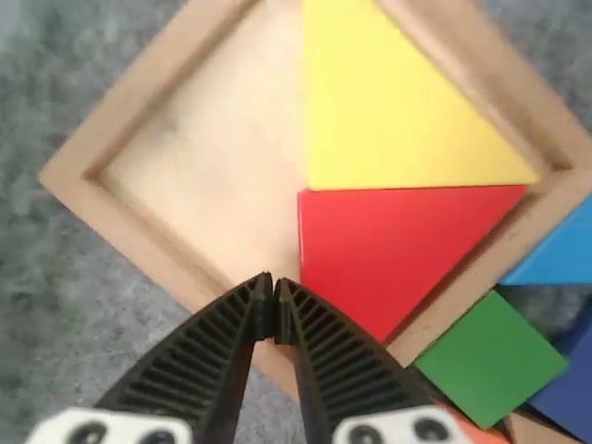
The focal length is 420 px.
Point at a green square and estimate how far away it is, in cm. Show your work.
Pixel: (486, 356)
Edges: (452, 401), (529, 325)
Span in the image = √((529 − 452)² + (401 − 325)²) = 108 px
Actual span ≈ 3.6 cm
Depth = focal length × actual span / span in the image = 420 × 3.6 / 108 = 14.0 cm
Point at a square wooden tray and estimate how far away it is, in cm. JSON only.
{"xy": [121, 200], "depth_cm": 13.5}
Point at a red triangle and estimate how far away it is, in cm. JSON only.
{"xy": [389, 249], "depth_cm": 13.1}
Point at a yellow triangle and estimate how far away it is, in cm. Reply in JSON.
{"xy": [389, 101], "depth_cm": 12.4}
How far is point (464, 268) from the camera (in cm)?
13.4
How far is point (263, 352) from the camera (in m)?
0.14
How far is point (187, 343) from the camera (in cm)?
9.5
